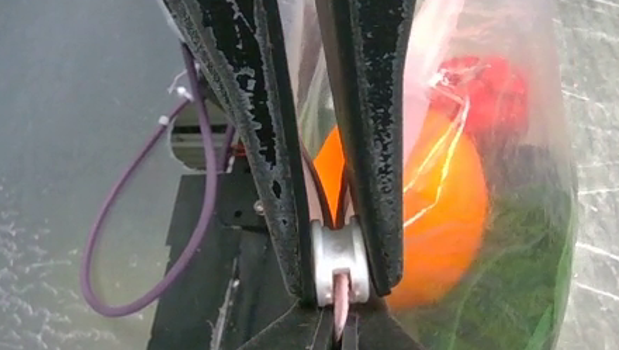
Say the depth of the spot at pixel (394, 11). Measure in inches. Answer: ~3.4in
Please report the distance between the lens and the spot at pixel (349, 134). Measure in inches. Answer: ~3.8in
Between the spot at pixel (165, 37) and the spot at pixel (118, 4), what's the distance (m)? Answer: ~0.081m
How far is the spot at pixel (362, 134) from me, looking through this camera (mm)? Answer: ~95mm
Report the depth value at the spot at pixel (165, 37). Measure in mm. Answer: ~628mm
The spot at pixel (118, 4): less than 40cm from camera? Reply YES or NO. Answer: NO
